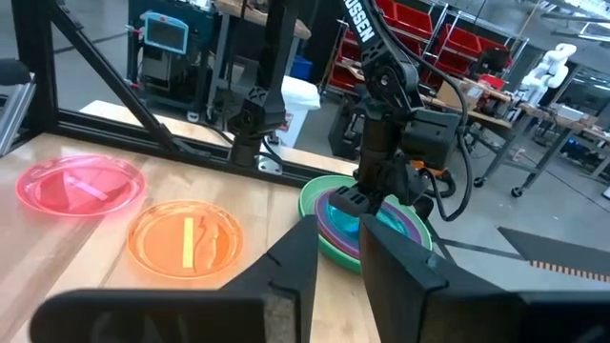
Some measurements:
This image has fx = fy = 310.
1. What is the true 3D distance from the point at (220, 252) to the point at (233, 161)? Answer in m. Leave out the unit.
0.23
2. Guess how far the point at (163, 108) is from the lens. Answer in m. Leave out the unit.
2.68
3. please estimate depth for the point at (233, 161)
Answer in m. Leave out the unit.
0.63
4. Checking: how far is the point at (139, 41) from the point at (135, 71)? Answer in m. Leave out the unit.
0.27
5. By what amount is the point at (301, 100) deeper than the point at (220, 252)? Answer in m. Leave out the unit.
1.95
